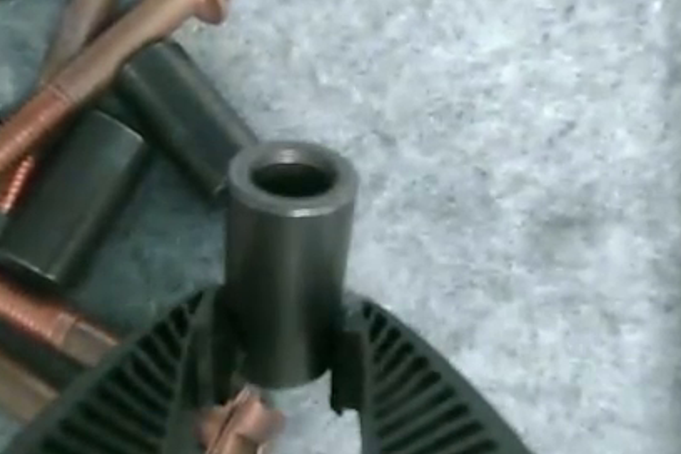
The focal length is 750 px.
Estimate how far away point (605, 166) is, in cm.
16.8
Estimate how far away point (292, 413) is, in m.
0.150
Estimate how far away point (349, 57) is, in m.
0.173
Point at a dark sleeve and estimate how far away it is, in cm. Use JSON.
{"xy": [289, 246], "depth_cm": 10.5}
